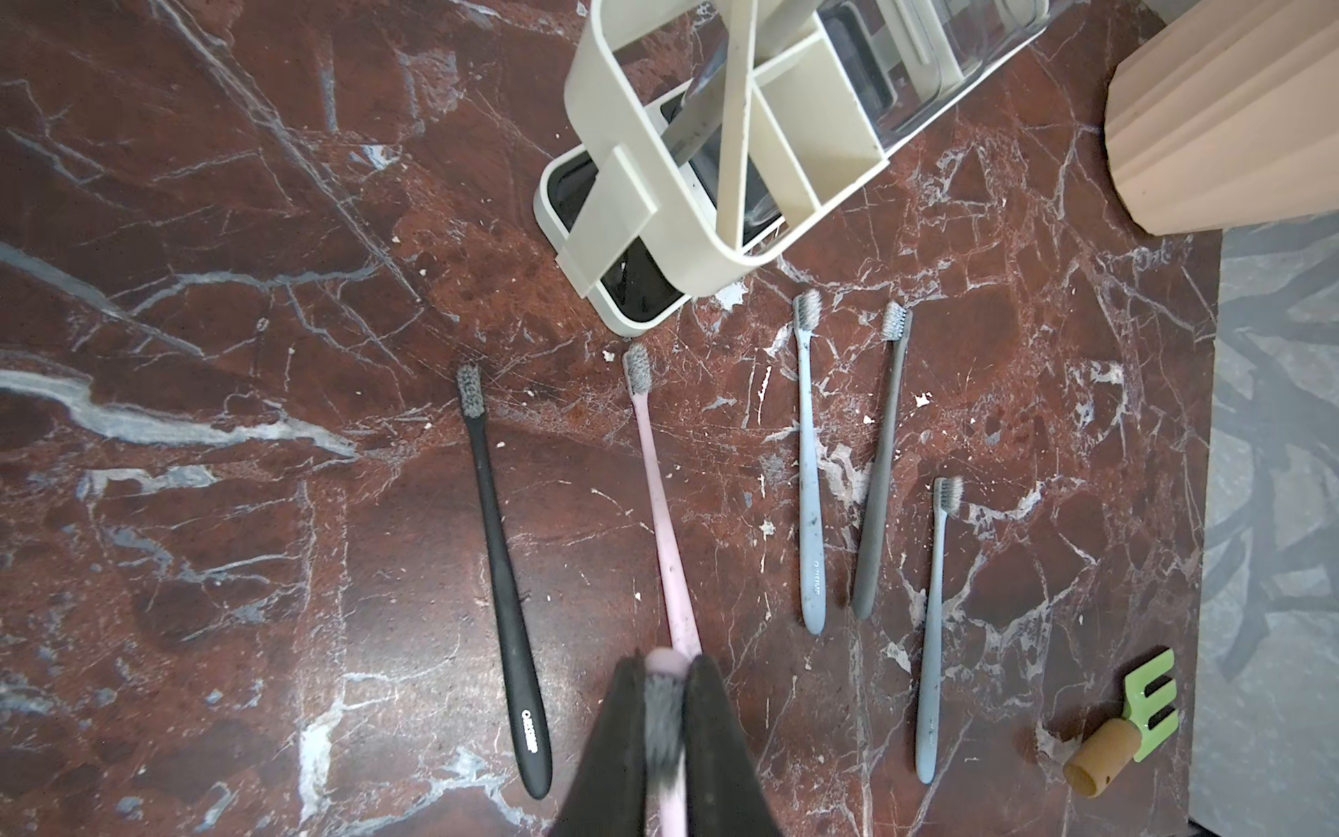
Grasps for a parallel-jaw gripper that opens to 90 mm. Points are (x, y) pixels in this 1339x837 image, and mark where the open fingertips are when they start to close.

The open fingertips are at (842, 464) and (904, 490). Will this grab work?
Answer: Yes

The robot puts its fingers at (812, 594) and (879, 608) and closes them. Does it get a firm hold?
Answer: No

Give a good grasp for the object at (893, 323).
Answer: [[850, 462], [898, 485]]

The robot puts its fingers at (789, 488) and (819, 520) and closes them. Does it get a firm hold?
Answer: No

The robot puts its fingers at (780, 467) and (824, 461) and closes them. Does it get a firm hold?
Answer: Yes

